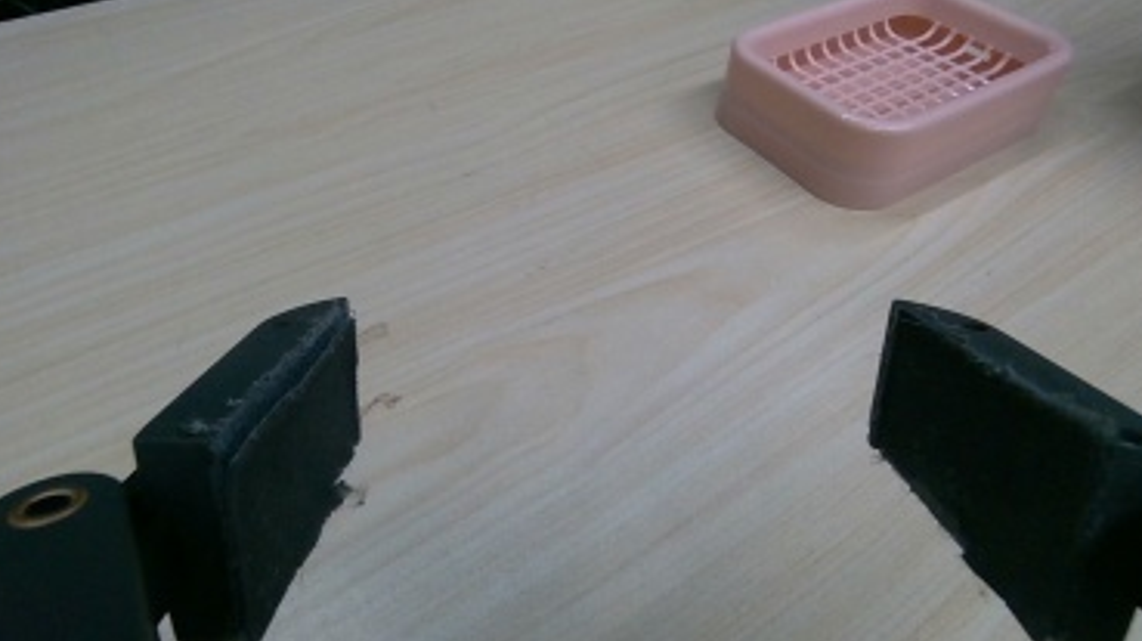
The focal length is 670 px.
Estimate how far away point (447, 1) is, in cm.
36.6
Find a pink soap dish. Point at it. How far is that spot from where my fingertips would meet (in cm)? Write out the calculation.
Where the fingertips would meet: pixel (614, 339), depth: about 11.4 cm
Pink soap dish: pixel (892, 85), depth: about 27.8 cm
Forward = object depth - fingertip depth = 27.8 - 11.4 = 16.4 cm
Right of the fingertips: about 13.0 cm
Down from the fingertips: about -9.5 cm
Total distance = sqrt(forward^2 + right^2 + down^2) = sqrt(16.4^2 + 13.0^2 + (-9.5)^2) = 23.0 cm
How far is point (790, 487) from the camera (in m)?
0.18
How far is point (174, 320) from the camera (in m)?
0.22
